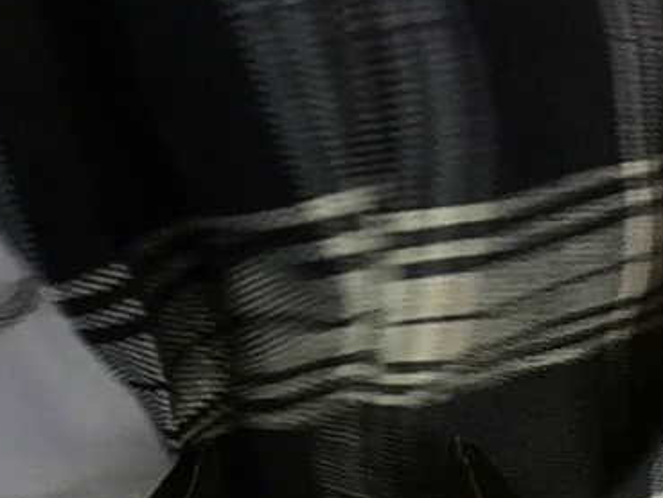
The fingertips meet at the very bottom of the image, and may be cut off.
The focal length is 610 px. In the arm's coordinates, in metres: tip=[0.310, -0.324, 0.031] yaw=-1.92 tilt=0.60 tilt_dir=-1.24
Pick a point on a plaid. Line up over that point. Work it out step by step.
Plaid: at (424, 80)
Where the gripper would land: (295, 438)
Error right in the image ~ 0.025 m
Error up in the image ~ 0.066 m
Image right, in the arm's axes = (cos(yaw), sin(yaw)) = (cos(-1.92), sin(-1.92)) = (-0.342, -0.940)
Image up, in the arm's axes = (-sin(yaw), cos(yaw)) = (0.940, -0.342)
Move = error right * image right + error up * image up = 0.025 * (-0.342, -0.940) + 0.066 * (0.940, -0.342) = (0.053, -0.046) m
Target = tip + move = (0.310, -0.324) + (0.053, -0.046) = (0.363, -0.370) m
Length of the move = sqrt(0.053**2 + (-0.046)**2) = 0.070 m
Lined up already (within 0.02 m)? 0.070 >= 0.02, so no
